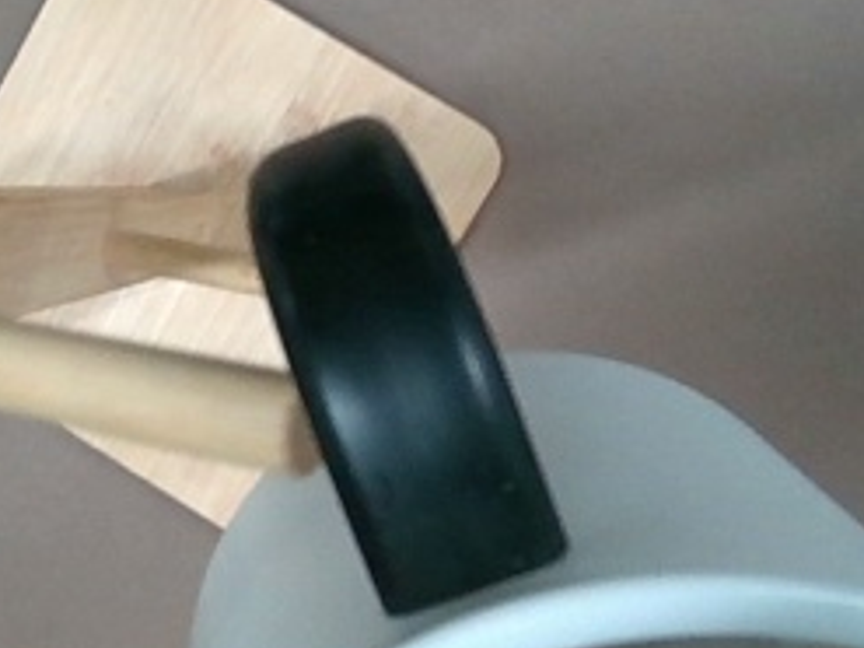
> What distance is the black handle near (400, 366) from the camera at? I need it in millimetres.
I'd estimate 108 mm.
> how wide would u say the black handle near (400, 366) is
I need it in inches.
Probably around 0.6 in.
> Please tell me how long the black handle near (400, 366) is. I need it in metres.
Probably 0.040 m.
